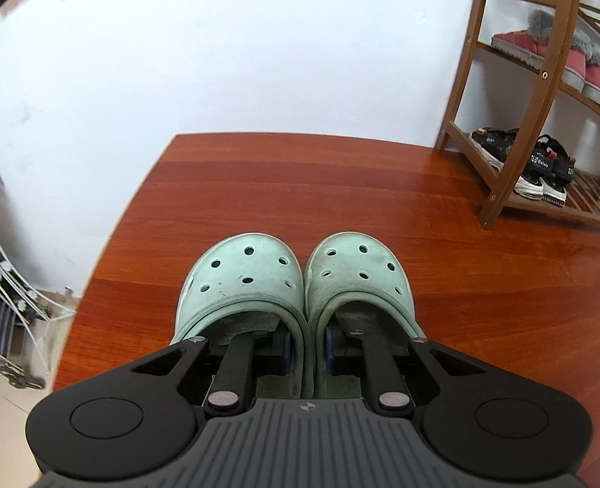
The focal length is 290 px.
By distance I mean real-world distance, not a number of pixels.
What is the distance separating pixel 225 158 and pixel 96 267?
10.45 inches

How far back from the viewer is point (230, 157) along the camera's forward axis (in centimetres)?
45.2

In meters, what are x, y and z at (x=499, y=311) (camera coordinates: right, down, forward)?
(0.232, 0.078, 0.275)

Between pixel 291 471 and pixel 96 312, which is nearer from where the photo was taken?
pixel 291 471

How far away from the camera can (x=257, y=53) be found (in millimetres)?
408

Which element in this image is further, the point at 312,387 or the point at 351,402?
the point at 312,387

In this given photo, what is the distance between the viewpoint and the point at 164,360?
7.8 cm

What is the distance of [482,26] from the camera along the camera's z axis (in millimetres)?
324

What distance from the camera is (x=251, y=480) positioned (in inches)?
1.49

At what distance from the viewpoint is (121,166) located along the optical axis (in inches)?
21.98

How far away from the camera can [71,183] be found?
579mm

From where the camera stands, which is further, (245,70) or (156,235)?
(245,70)

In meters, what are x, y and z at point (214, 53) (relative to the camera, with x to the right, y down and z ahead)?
(-0.147, -0.324, 0.402)

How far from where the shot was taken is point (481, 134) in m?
0.411

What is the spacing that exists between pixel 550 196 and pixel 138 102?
0.764 m

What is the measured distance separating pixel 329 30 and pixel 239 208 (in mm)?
325

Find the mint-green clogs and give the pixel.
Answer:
(295, 279)

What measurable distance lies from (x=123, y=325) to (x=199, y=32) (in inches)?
17.78
